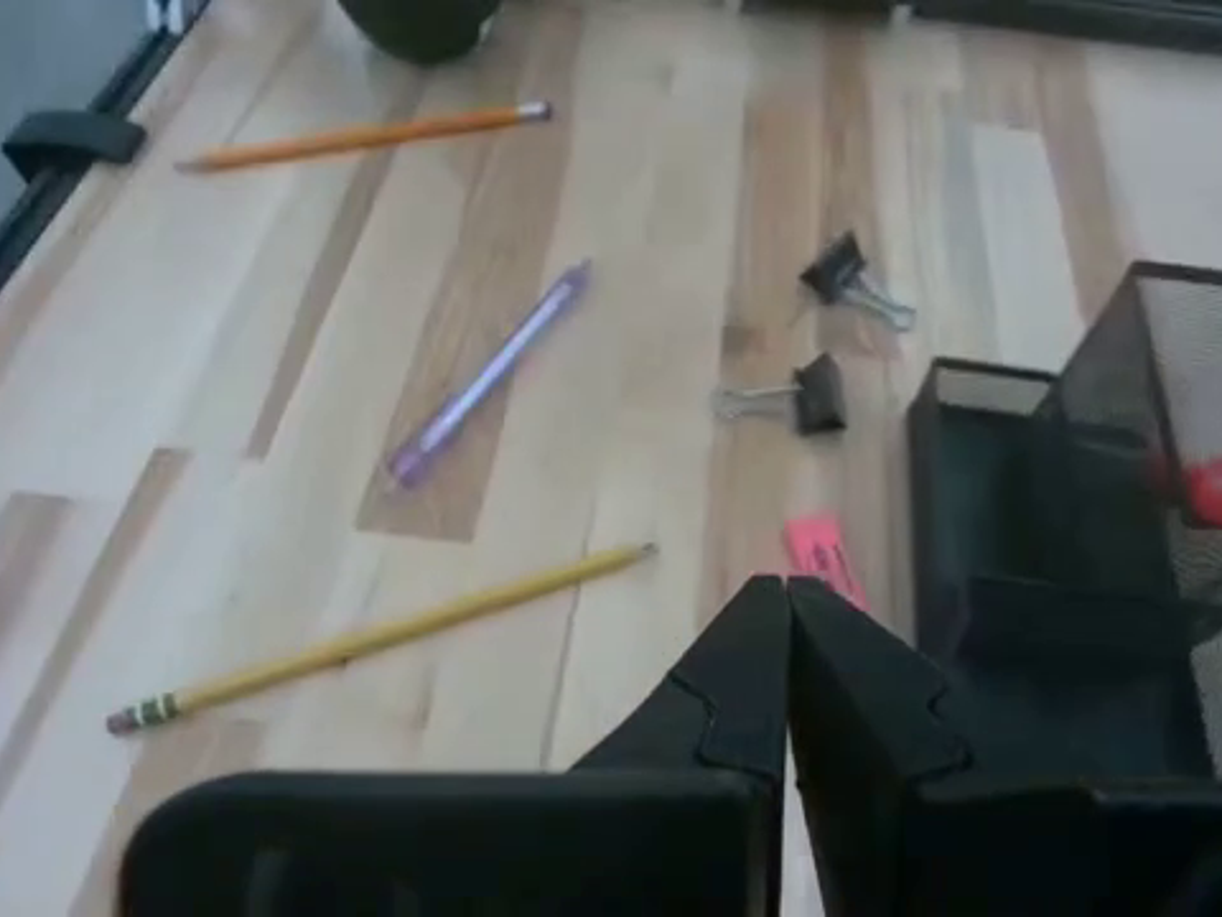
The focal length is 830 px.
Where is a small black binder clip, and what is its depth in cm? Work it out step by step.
Location: (841, 281)
Edge pixels: (824, 253), (899, 329)
Size in the image = sqrt((899 - 824)^2 + (329 - 253)^2) = 107 px
True size: about 5.1 cm
Depth = focal length * true size / size in the image = 830 * 5.1 / 107 = 39.6 cm
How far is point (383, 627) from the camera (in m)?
0.296
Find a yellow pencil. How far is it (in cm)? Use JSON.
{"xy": [174, 704], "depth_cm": 27.5}
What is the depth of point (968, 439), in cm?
36.0
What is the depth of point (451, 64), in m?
0.472
